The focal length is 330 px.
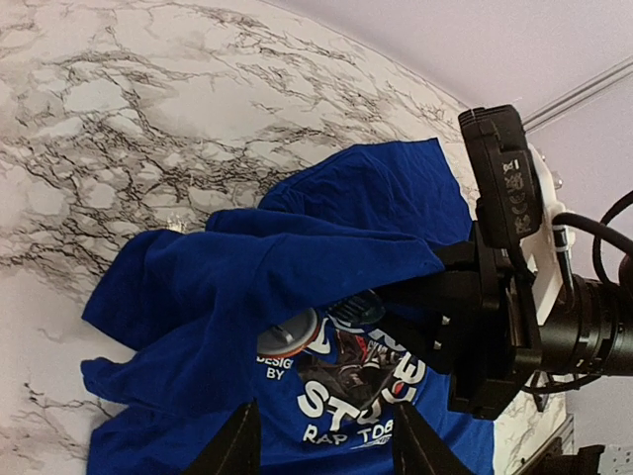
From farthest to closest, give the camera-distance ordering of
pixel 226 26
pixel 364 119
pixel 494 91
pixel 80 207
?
pixel 494 91
pixel 364 119
pixel 226 26
pixel 80 207

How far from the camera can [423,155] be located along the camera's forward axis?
1.478 feet

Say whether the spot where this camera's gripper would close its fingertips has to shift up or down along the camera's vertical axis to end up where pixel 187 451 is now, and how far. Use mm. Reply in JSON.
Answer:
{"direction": "down", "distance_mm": 88}

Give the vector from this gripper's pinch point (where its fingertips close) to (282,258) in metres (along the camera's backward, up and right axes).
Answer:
(-0.050, 0.047, -0.018)

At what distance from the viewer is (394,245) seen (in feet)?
0.50

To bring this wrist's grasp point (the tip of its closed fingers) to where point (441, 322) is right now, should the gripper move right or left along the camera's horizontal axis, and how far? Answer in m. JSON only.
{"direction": "right", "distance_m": 0.059}

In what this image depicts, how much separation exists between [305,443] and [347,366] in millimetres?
76

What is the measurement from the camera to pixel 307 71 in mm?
380

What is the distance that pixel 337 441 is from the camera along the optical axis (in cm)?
24.5

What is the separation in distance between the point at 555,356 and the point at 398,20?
541mm

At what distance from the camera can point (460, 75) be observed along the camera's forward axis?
0.59m

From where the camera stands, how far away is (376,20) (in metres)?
0.46

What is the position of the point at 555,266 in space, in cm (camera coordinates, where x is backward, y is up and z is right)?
(-11.4, -0.9, 9.5)

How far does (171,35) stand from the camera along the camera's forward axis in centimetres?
28.5

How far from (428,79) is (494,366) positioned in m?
0.60

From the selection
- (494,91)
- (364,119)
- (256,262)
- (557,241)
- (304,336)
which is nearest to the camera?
(557,241)

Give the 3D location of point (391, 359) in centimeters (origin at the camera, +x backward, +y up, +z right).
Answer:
(-29.9, -10.9, 6.4)

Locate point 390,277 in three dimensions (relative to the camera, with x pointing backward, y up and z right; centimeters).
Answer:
(-14.8, -1.5, 3.0)

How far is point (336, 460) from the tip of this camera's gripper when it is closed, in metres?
0.20

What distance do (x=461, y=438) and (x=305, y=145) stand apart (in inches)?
14.91

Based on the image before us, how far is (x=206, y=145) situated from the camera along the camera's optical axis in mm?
274

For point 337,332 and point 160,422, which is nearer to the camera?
point 160,422

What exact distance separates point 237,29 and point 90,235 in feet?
0.98

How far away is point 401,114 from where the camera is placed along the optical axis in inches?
18.37

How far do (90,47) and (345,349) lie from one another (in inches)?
14.71

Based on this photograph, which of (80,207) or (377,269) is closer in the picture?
(377,269)

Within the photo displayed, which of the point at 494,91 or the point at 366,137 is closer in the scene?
the point at 366,137
